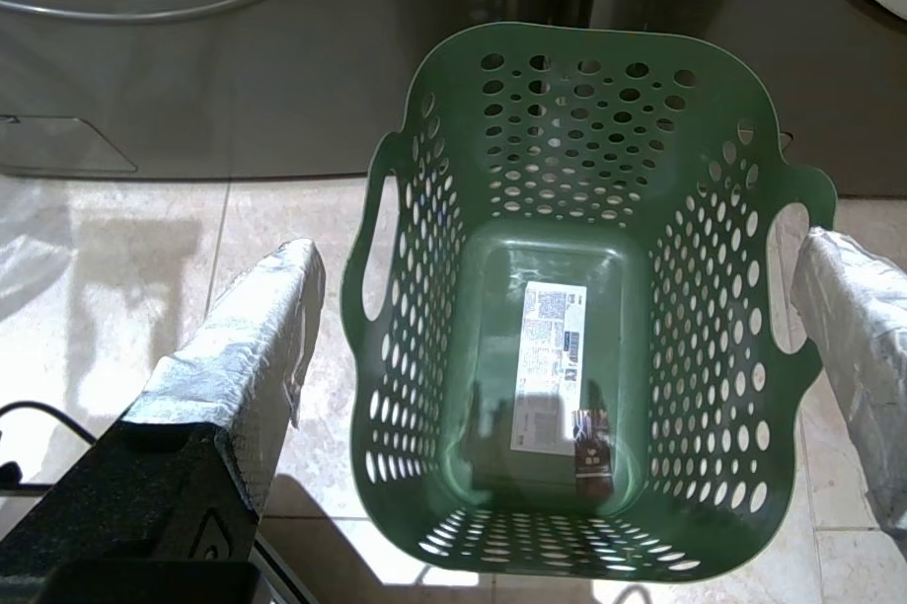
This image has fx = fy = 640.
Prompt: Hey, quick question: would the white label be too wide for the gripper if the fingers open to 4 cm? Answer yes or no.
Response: Yes.

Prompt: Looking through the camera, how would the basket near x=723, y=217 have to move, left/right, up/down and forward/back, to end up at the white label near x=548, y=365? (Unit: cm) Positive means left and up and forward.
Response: [13.5, -14.9, 19.0]

